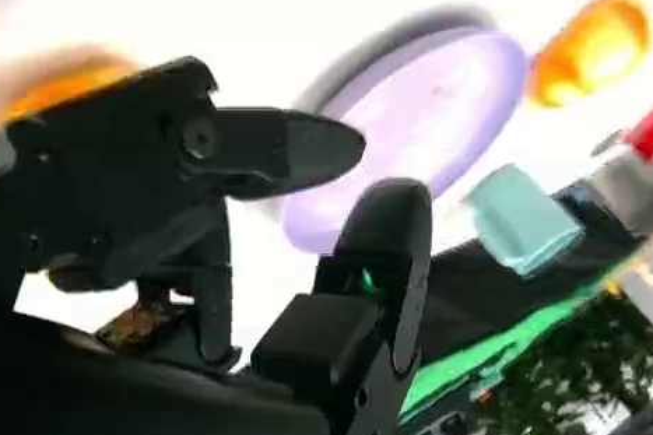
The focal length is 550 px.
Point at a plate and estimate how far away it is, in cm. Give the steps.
Position in the image: (431, 101)
Edges: (285, 237), (507, 35)
Apparent span = √((507 - 285)² + (237 - 35)²) = 300 px
Real span ≈ 18.1 cm
Distance = focal length · real span / apparent span = 550 · 18.1 / 300 = 33.2 cm
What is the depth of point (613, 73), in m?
0.400
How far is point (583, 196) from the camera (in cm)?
119.7
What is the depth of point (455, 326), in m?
1.021
